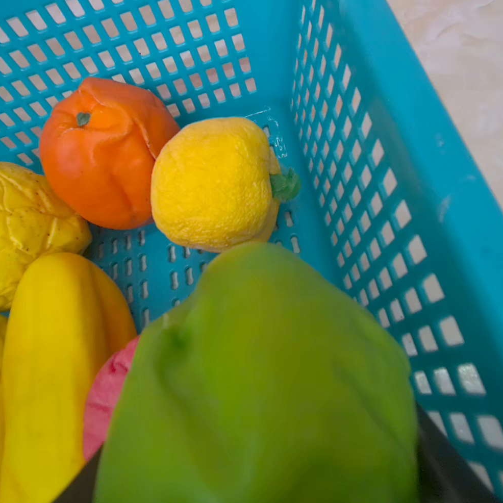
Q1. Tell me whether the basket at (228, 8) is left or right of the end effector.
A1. left

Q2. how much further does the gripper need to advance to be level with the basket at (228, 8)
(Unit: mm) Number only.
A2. 146

